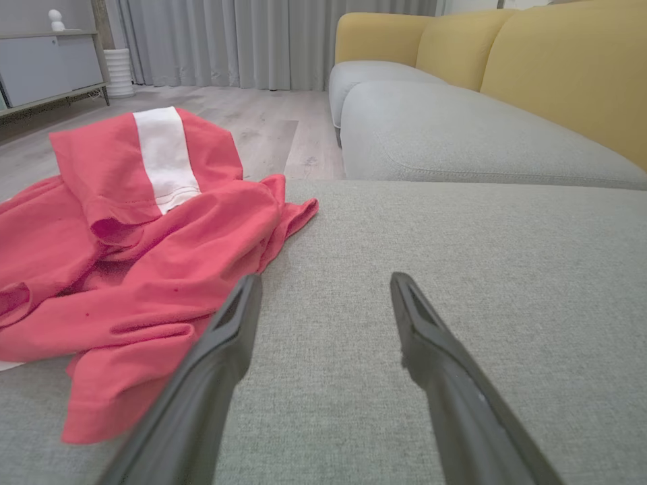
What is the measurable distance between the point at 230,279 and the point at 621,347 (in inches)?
9.33

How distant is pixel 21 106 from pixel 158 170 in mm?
2176

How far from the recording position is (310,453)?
0.141m

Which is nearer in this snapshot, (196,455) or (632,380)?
(196,455)

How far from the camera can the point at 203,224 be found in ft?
0.728

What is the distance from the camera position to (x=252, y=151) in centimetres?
169.3

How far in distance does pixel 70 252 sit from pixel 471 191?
38.9cm

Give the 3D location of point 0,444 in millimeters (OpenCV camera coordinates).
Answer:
(-149, 93, 139)

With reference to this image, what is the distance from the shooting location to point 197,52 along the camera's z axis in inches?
129.23

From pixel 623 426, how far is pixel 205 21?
3.924 meters

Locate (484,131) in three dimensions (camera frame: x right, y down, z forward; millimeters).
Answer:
(339, -234, 699)

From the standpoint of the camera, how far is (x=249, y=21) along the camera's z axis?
10.286ft

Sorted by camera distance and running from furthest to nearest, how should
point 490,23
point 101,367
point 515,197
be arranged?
point 490,23, point 515,197, point 101,367

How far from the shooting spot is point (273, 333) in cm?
19.4

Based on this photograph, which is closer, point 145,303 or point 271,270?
point 145,303

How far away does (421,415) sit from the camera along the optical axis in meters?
0.155

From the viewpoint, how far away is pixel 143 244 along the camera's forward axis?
0.225 m

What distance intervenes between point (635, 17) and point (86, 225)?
1162 millimetres

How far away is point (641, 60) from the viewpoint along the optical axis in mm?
711

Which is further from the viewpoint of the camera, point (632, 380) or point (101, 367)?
point (632, 380)

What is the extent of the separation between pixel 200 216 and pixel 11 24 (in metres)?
2.912

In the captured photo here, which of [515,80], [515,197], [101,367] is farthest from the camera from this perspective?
[515,80]

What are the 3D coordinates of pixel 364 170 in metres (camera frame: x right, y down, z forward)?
(0.098, -0.168, 0.782)
